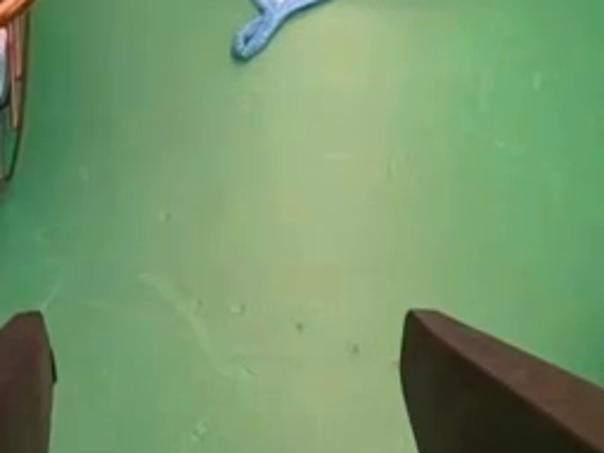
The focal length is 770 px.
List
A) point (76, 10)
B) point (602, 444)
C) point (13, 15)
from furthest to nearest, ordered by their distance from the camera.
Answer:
point (76, 10) > point (13, 15) > point (602, 444)

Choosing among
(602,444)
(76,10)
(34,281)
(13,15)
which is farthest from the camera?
(76,10)

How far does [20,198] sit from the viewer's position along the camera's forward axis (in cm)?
24.6

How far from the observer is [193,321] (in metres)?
0.242

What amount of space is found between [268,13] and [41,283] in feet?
0.423

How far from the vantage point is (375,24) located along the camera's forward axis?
0.293 metres

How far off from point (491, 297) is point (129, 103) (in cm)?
13.8

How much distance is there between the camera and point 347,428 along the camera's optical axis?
239 mm

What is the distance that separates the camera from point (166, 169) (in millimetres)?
259

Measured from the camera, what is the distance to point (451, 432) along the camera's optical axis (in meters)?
0.095

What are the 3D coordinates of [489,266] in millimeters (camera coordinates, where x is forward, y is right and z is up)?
(266, 59, -13)

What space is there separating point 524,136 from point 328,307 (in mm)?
95

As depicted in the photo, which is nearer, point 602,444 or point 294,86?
point 602,444

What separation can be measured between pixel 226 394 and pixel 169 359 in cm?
2.1

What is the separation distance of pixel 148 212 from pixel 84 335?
0.047 m

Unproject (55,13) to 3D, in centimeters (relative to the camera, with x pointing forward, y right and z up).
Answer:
(27.3, -9.2, 8.0)

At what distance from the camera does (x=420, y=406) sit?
0.341 feet

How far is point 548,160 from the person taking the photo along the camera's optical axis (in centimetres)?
28.4

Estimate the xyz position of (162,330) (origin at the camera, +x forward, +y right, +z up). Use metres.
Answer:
(0.239, -0.045, -0.033)

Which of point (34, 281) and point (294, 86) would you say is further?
point (294, 86)

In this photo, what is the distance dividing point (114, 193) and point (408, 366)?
16.6 centimetres

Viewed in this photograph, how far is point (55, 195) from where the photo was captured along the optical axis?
0.816ft
